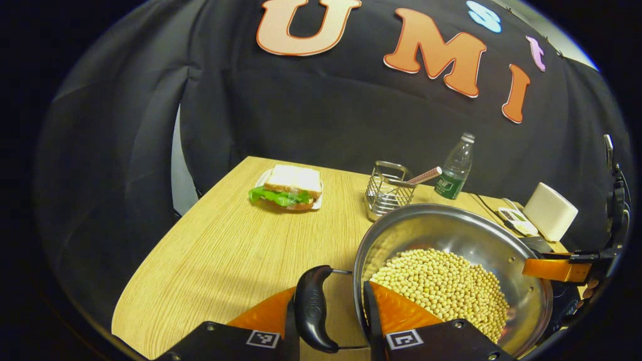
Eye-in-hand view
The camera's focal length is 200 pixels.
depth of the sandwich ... 0.34 meters
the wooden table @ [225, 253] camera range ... 0.23 meters
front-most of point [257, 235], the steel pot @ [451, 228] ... The steel pot @ [451, 228]
